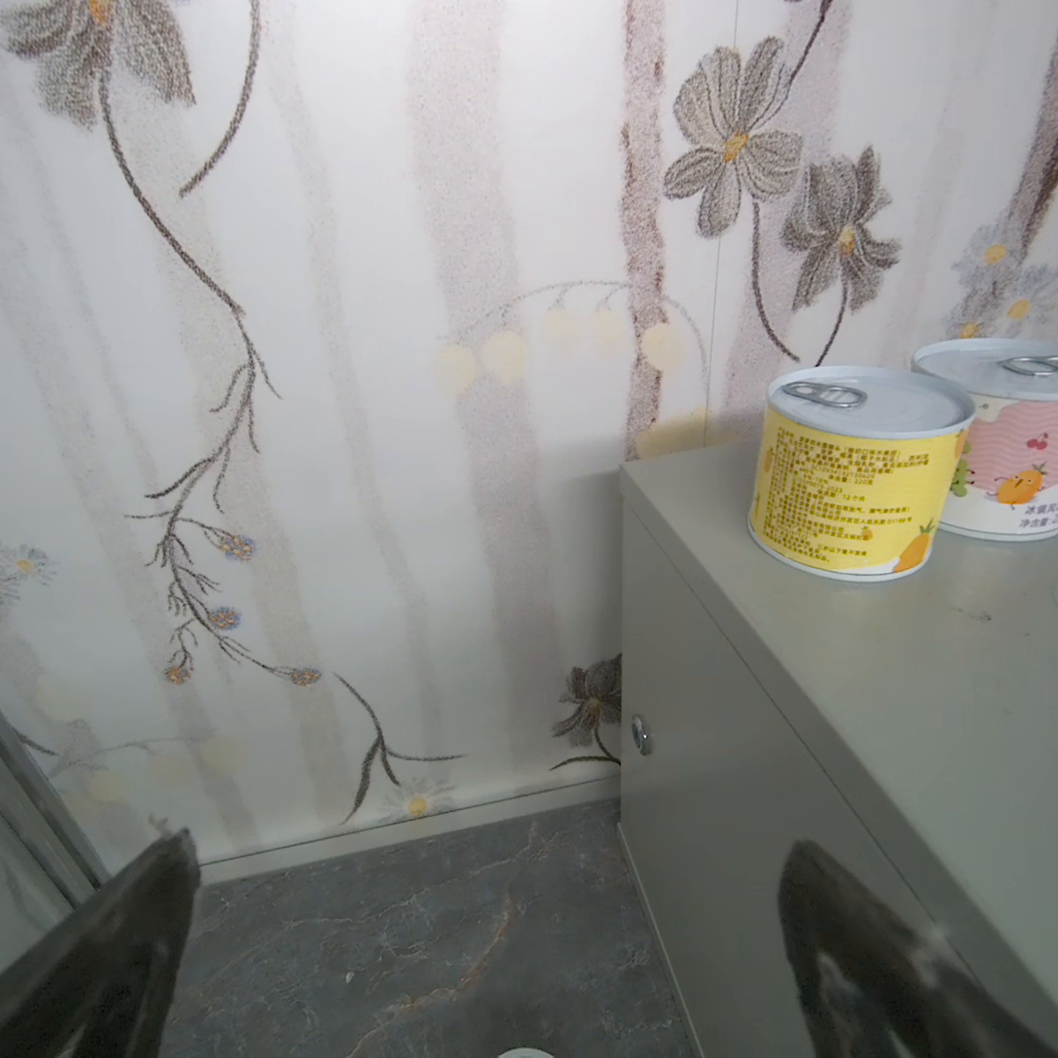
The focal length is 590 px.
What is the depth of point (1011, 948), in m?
0.137
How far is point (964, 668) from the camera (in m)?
0.204
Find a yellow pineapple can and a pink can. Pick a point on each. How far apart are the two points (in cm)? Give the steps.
Yellow pineapple can: at (865, 431), depth ≈ 22.1 cm
Pink can: at (1047, 391), depth ≈ 23.9 cm
Difference in the image plane ≈ 8.8 cm
Depth difference = 23.9 − 22.1 = 1.8 cm
Distance = √(difference in the image plane² + depth difference²) = √(8.8² + 1.8²) = 9.0 cm
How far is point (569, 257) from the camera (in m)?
0.396
